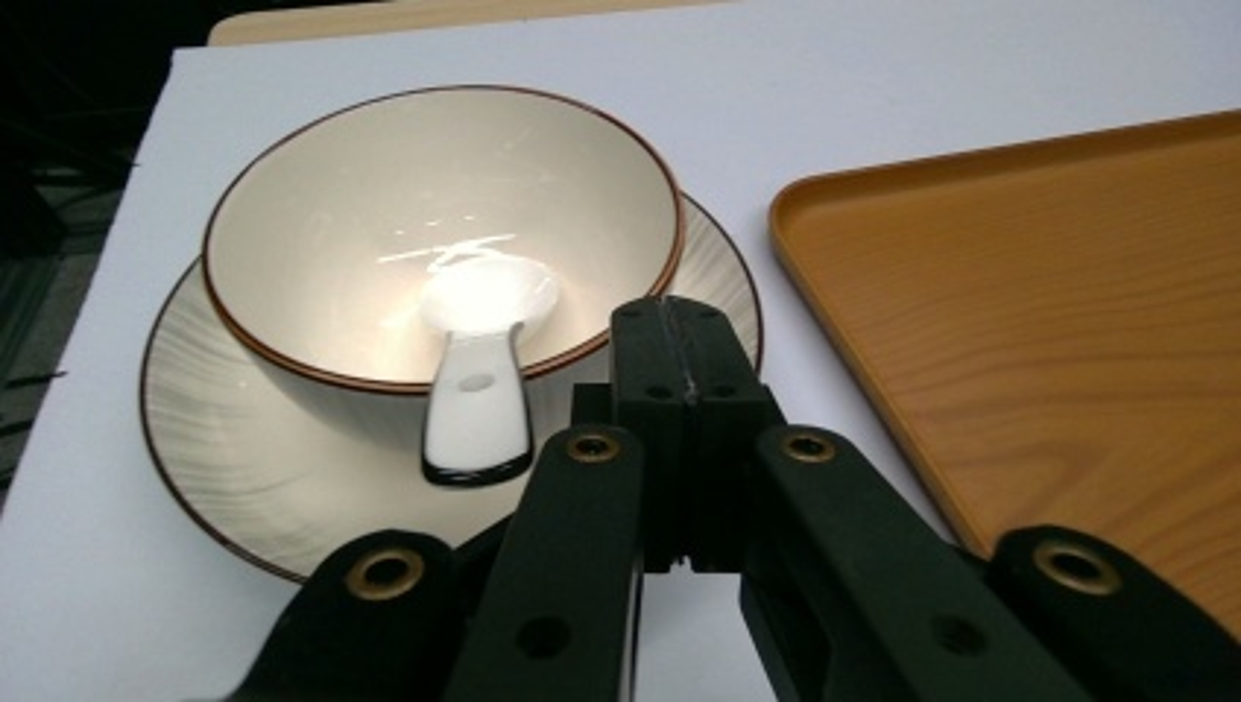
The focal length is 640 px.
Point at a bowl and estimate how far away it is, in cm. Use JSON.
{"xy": [440, 176], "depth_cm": 19.9}
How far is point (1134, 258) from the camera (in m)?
0.254
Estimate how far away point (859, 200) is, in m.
0.274
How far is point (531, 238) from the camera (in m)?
0.204
